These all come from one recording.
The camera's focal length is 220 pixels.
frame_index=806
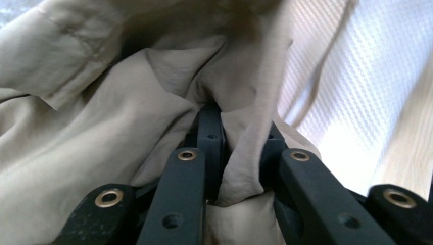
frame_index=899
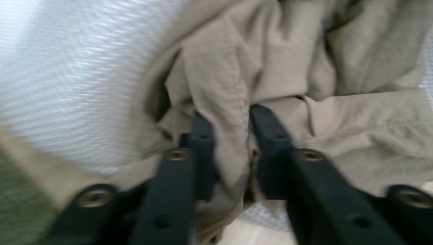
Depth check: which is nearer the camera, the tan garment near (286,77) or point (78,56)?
The tan garment near (286,77)
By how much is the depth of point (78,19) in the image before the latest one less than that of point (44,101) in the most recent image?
2.0 inches
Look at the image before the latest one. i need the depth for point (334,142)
Roughly 7.1 inches
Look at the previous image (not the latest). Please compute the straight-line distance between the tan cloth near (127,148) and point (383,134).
Roughly 7.4 inches
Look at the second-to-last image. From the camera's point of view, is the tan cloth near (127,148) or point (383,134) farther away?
Point (383,134)
